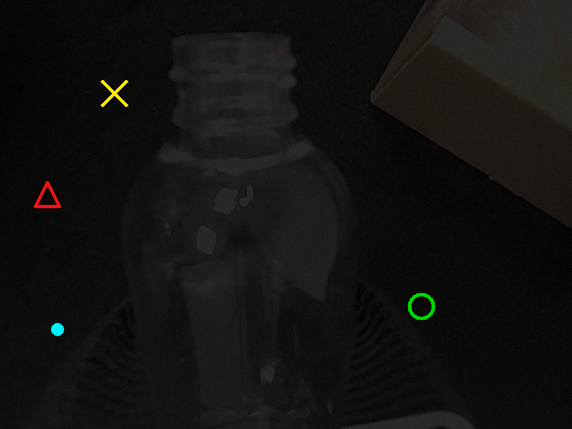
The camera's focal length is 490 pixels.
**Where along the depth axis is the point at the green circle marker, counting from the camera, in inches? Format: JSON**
{"value_in": 7.0}

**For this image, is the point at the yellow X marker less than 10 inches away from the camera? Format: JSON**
{"value": true}

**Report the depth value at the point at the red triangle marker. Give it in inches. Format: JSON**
{"value_in": 6.3}

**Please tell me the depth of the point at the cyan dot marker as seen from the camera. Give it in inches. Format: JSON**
{"value_in": 6.3}

